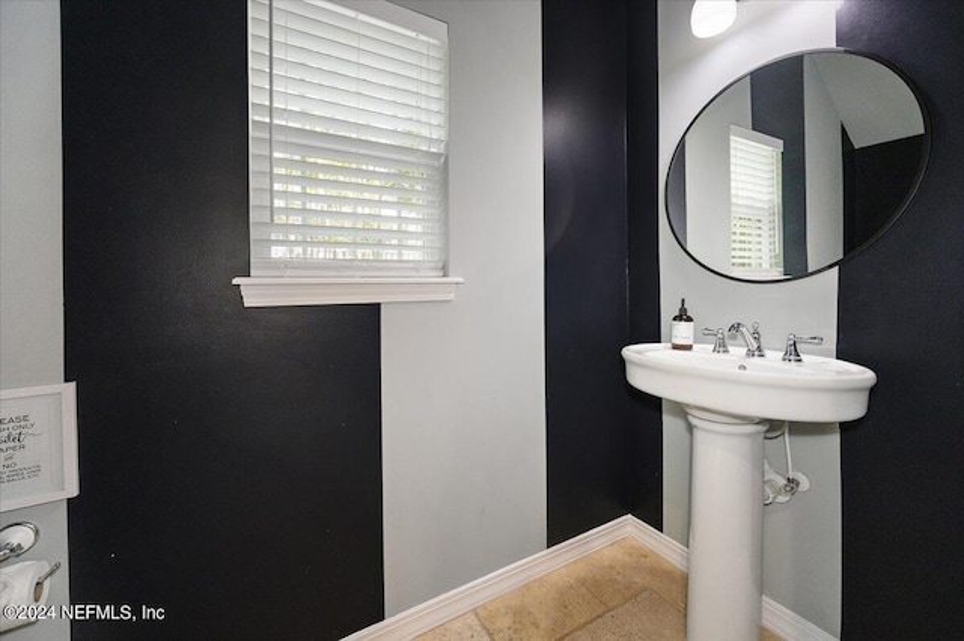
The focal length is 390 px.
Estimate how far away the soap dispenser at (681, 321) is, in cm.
137.4
